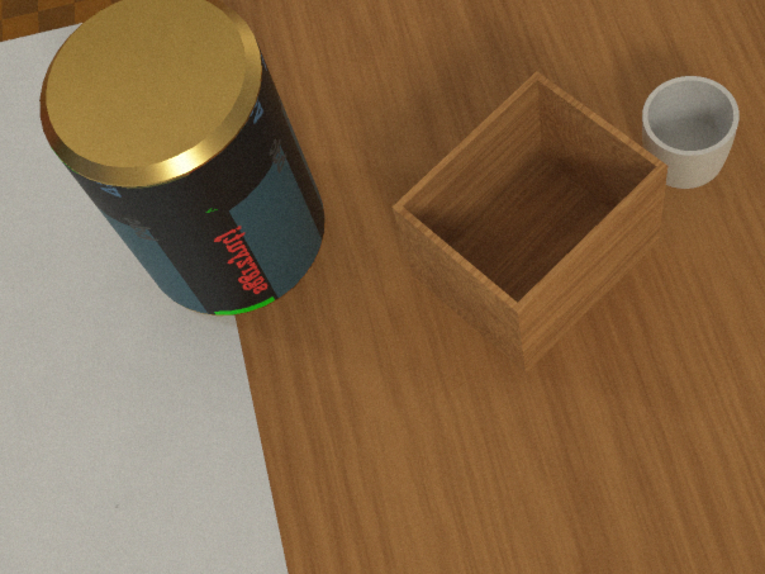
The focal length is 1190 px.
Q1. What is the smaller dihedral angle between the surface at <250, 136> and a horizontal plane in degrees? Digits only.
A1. 90

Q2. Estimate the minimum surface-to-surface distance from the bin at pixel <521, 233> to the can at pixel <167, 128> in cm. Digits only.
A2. 3.7

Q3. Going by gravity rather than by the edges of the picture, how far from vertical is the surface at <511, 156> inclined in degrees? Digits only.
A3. 0

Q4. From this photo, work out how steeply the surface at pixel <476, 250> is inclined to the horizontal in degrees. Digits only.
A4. 0

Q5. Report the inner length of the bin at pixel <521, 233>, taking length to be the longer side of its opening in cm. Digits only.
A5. 6.6

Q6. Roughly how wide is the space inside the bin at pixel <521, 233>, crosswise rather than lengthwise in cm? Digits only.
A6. 5.3

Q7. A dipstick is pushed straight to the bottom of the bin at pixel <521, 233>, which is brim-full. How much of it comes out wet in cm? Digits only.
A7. 5.2

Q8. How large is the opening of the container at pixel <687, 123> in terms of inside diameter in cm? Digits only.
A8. 3.0

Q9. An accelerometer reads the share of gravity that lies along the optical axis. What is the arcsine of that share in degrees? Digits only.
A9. 64

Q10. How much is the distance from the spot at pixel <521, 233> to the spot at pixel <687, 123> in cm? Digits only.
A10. 7.7

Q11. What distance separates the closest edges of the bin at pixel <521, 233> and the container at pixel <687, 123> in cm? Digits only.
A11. 1.7

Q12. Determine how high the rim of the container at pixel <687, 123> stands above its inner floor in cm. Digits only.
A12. 2.3

